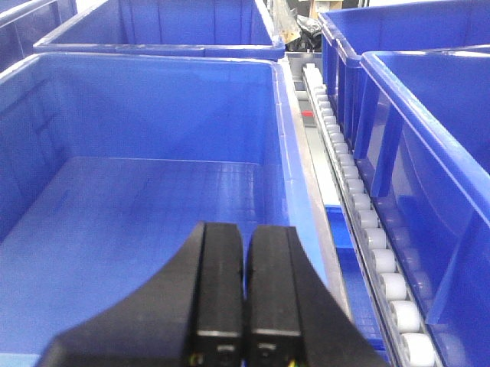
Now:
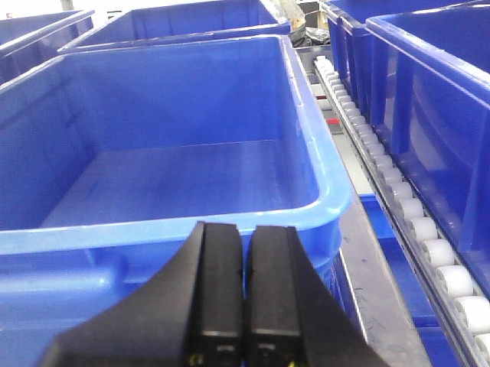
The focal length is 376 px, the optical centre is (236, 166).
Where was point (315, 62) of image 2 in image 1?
[304, 69]
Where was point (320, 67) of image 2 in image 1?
[308, 76]
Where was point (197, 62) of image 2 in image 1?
[184, 78]
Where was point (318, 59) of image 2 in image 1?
[307, 66]
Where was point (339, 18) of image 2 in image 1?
[334, 40]
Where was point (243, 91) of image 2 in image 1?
[229, 112]
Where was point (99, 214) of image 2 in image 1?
[65, 234]
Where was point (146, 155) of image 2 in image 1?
[121, 166]
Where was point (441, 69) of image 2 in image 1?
[433, 144]
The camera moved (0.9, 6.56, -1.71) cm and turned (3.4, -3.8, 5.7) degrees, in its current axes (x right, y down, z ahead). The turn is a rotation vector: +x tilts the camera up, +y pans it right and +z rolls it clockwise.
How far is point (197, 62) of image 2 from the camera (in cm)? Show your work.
Match in image 1: (184, 78)
Lens distortion: small
With the camera's turn undone = (184, 78) rotated by (-3.4, 3.8, -5.7) degrees = (202, 106)
Disparity in y = 106 − 62 = 44 px
Pixels from centre = 106 − 166 = -60 px
Depth = (focal length × move down − pixels from centre × move ahead) / disparity = (376 × 6.56 − (-60) × (-1.71)) / 44 = (2466.56 − 102.6) / 44 = 2363.96 / 44 = 53.7 cm
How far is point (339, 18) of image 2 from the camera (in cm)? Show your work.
Match in image 1: (334, 40)
Lens distortion: small
With the camera's turn undone = (334, 40) rotated by (-3.4, 3.8, -5.7) degrees = (347, 52)
Disparity in y = 52 − 18 = 34 px
Pixels from centre = 52 − 166 = -114 px
Depth = (focal length × move down − pixels from centre × move ahead) / disparity = (376 × 6.56 − (-114) × (-1.71)) / 34 = (2466.56 − 194.94) / 34 = 2271.62 / 34 = 66.8 cm
